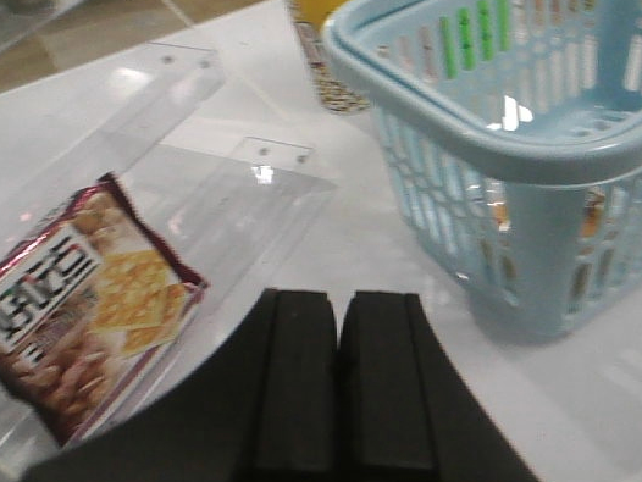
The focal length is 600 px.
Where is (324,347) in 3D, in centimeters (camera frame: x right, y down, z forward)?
(0.1, 1.7, 9.7)

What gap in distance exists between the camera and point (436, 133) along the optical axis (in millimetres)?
301

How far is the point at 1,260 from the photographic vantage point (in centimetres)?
38.1

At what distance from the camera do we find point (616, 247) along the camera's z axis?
0.356m

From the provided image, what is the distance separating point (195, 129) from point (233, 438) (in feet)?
2.141

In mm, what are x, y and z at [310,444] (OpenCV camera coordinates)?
(-1, 25, 76)

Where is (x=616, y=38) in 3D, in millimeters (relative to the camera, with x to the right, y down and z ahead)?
(263, -180, 516)

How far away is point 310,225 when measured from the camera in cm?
53.7

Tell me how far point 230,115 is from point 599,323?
46.4 cm

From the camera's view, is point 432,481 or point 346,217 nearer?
point 432,481

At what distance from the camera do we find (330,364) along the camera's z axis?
93 millimetres

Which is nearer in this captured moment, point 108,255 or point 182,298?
point 108,255

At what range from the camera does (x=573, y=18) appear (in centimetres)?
49.7

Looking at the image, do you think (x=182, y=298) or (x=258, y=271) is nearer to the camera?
(x=182, y=298)

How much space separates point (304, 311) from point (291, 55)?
0.718 meters

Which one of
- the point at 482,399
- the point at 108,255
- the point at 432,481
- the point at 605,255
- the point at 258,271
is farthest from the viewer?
the point at 258,271

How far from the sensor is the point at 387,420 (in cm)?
7.9

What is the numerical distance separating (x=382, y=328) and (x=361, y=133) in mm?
540

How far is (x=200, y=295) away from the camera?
483 mm

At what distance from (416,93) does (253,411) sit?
0.271 metres

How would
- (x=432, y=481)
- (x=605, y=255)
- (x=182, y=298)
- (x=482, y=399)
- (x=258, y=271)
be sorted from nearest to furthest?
1. (x=432, y=481)
2. (x=605, y=255)
3. (x=482, y=399)
4. (x=182, y=298)
5. (x=258, y=271)

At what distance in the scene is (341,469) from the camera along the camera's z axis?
74mm
